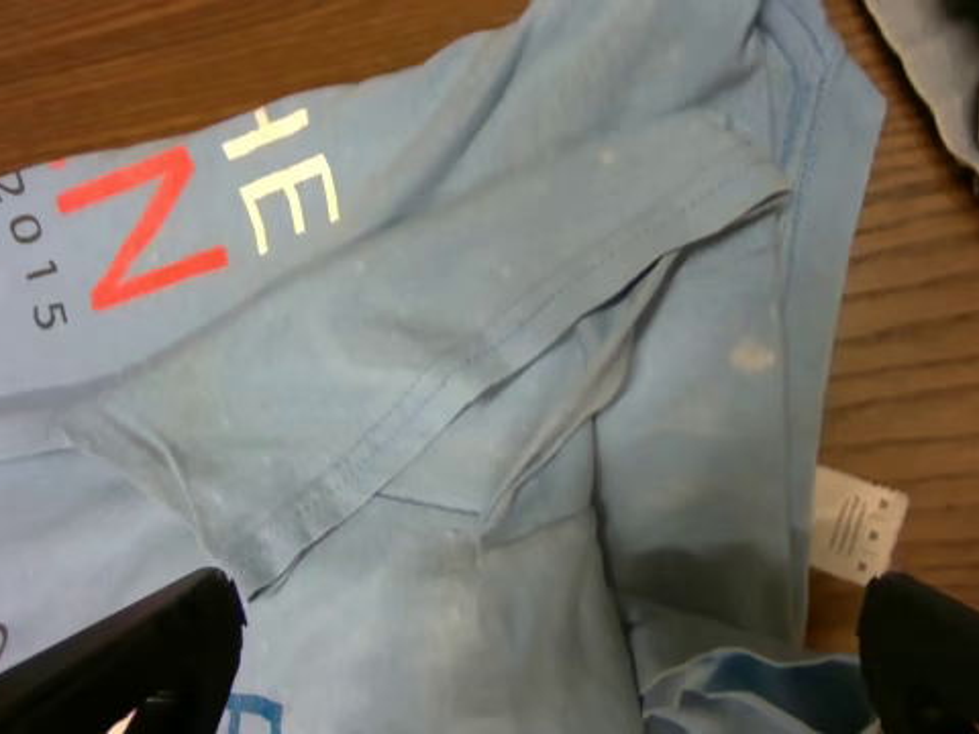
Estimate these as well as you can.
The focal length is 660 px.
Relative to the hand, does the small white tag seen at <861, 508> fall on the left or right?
From the hand's current position, the small white tag seen at <861, 508> is to the right.
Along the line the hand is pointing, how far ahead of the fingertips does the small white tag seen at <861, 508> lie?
Looking down the gripper's axis, the fingertips are behind the small white tag seen at <861, 508> by 71 millimeters.
